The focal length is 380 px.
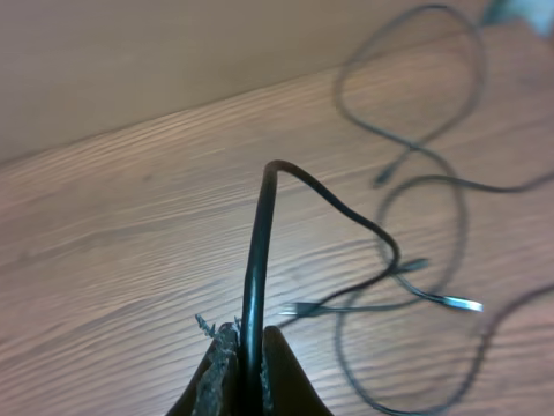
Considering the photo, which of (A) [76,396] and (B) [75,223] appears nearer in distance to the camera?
(A) [76,396]

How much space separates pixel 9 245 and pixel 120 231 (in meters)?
0.16

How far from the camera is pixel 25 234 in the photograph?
0.49m

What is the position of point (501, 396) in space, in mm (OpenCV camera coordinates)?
(211, 178, 361)

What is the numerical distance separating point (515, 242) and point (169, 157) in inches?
17.01

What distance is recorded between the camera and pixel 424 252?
0.42 m

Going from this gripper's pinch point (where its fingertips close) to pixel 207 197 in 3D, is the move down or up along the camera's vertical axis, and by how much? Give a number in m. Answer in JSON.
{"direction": "up", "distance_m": 0.049}

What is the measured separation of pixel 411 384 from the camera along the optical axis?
37.2 centimetres

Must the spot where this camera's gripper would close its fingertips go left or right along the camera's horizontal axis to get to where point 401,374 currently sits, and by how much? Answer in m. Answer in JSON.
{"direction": "right", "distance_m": 0.127}

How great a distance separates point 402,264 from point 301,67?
29.6 centimetres

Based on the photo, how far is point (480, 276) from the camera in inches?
16.02

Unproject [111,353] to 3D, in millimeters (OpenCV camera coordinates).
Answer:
(-187, 163, 413)

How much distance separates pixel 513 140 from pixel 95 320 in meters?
0.55

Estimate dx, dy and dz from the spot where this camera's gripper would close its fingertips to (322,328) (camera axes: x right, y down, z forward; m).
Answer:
(0.053, 0.094, 0.306)

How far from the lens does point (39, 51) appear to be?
1.315 feet

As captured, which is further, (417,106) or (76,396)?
(417,106)

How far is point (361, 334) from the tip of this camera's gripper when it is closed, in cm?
32.9

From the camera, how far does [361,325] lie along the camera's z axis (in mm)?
399

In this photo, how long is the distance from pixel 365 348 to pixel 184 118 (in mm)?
383

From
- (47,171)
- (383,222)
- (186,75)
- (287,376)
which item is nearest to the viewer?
(287,376)

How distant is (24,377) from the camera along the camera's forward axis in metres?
0.41

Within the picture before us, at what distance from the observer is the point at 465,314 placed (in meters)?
0.39

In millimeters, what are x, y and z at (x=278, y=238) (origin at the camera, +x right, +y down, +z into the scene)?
(2, 36, 447)

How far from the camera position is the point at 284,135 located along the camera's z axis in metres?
0.51

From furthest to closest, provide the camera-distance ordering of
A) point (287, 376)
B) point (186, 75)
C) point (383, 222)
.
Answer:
point (186, 75)
point (383, 222)
point (287, 376)

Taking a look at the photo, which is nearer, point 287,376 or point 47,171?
point 287,376

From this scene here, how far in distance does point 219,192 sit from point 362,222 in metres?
0.18
